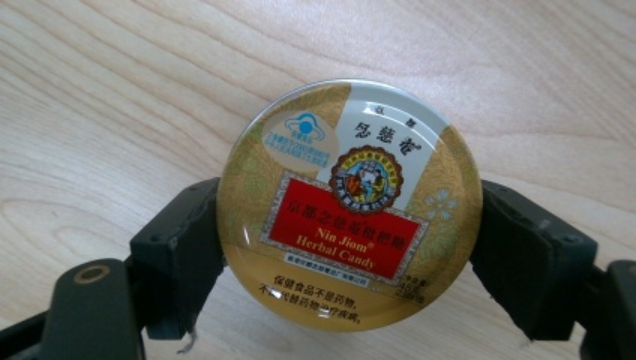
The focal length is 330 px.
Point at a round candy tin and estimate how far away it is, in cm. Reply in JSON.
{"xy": [350, 198], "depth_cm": 7.2}
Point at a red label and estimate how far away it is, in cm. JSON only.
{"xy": [365, 242], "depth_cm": 7.5}
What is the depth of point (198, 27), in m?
0.108
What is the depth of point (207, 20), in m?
0.107
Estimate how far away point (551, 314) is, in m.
0.066
